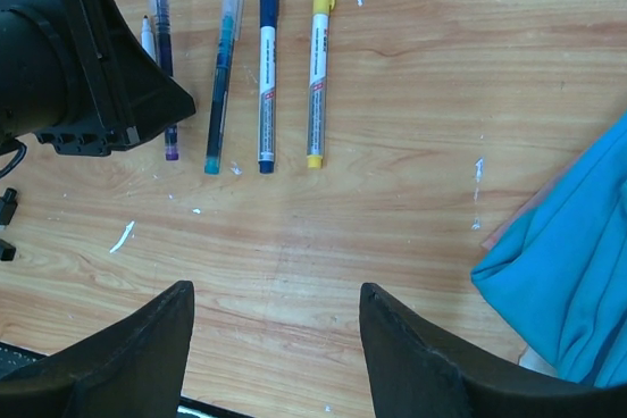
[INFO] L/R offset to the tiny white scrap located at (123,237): left: 11.8 cm
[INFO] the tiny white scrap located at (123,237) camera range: 35.1 cm
